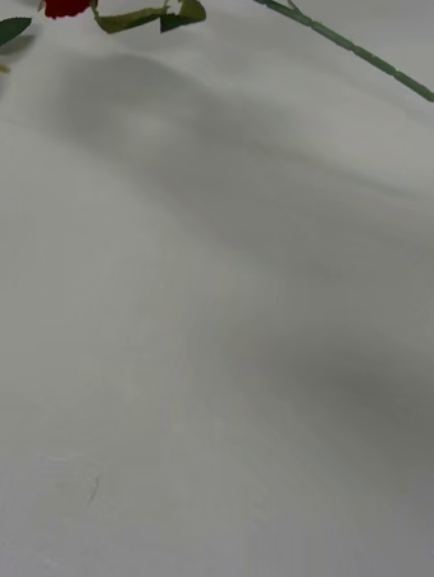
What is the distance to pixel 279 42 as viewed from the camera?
0.424 meters

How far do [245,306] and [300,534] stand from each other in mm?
141

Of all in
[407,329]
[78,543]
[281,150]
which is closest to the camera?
[78,543]

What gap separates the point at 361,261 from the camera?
1.164 feet

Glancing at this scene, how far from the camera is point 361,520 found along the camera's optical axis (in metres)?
0.301

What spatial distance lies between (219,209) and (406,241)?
0.450 ft

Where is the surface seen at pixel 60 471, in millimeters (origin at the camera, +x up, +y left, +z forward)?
(-111, 95, 313)

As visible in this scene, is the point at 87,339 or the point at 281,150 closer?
the point at 87,339

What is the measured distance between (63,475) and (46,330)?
0.303 feet

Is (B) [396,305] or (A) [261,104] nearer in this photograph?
(B) [396,305]

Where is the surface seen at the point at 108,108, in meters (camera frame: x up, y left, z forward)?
(0.149, 0.090, 0.403)

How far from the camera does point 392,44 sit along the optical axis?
0.422 m

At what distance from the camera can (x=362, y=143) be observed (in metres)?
0.387

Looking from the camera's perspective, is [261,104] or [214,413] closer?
[214,413]

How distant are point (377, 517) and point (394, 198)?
0.216m

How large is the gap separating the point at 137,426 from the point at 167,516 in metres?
0.054

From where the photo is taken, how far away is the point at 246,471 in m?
0.311

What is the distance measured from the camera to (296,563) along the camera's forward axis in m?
0.295

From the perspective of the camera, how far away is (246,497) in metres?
0.306

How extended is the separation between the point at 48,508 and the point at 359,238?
26.8 centimetres

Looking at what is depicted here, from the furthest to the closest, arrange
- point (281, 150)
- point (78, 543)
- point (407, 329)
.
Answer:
point (281, 150) → point (407, 329) → point (78, 543)

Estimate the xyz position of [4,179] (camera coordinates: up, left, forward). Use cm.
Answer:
(8.4, 16.4, 38.1)

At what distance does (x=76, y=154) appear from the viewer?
0.388 m
